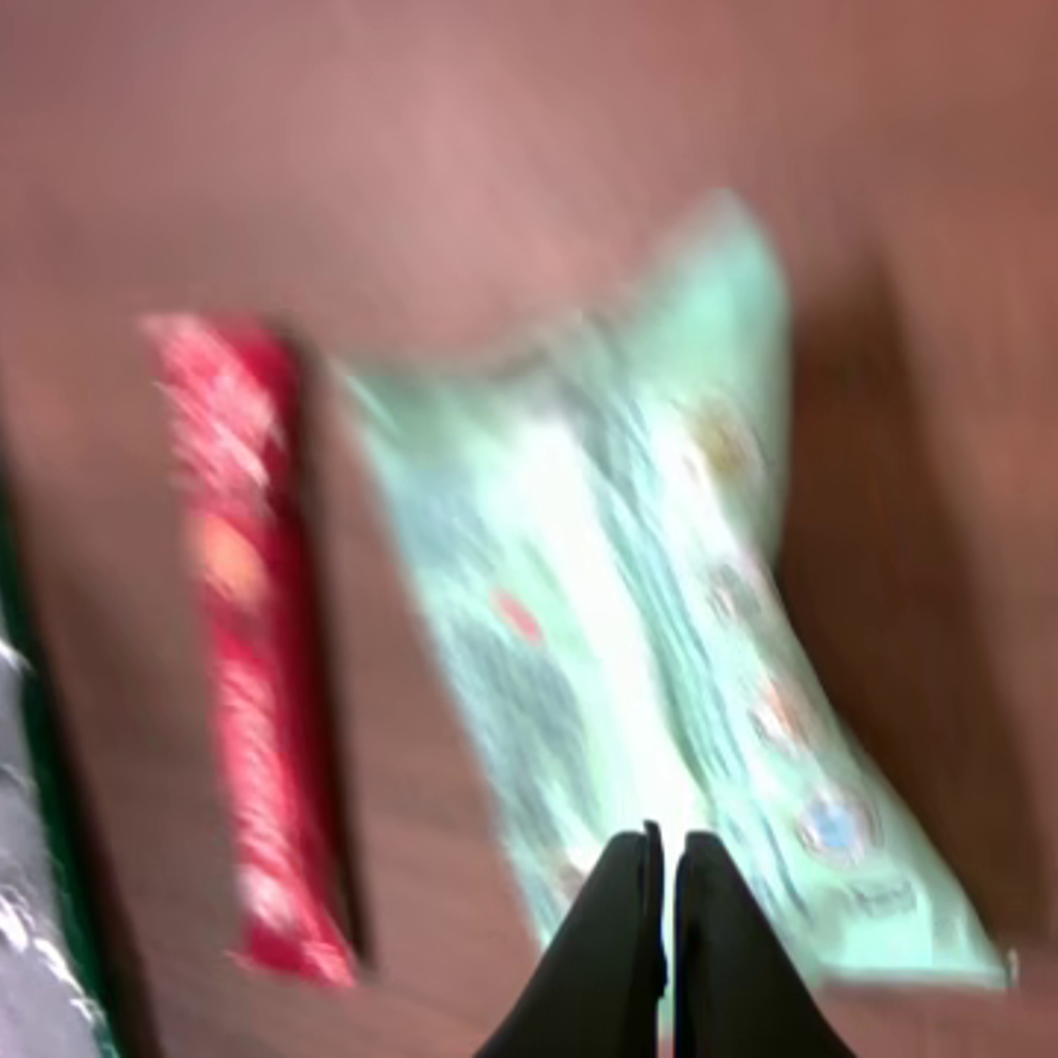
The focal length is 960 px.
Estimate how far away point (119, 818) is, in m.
0.266
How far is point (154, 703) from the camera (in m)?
0.251
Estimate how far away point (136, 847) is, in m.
0.265
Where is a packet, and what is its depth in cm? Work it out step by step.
Location: (227, 365)
Opposite edges: (218, 321), (323, 983)
Span in the image = sqrt((323 - 218)^2 + (983 - 321)^2) = 670 px
Physical span: about 15.6 cm
Depth = focal length * physical span / span in the image = 960 * 15.6 / 670 = 22.4 cm
